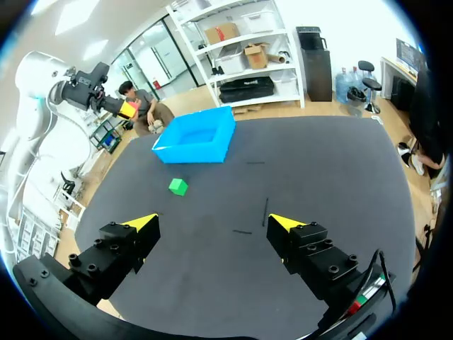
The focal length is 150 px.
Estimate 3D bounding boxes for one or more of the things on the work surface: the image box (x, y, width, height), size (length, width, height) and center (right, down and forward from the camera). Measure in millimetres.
green cube: [168, 178, 20, 18]; [34, 34, 27]; [-118, 46, 361] mm

